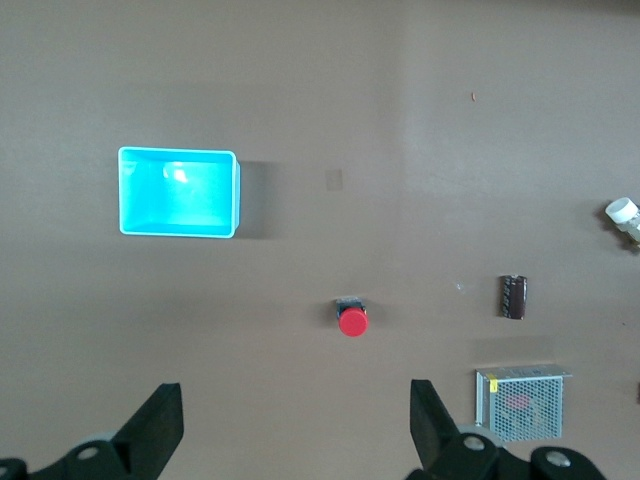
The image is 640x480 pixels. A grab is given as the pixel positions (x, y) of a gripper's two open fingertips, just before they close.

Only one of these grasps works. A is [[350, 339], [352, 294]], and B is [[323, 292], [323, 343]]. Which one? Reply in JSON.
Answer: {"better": "A", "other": "misses"}

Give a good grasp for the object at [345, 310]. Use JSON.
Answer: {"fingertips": [[331, 324], [372, 309]]}

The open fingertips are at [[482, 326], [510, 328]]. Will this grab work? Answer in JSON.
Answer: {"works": false, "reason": "misses"}

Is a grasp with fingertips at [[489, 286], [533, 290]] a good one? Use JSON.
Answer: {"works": true}

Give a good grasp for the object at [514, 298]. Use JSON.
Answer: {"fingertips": [[492, 293], [529, 302]]}

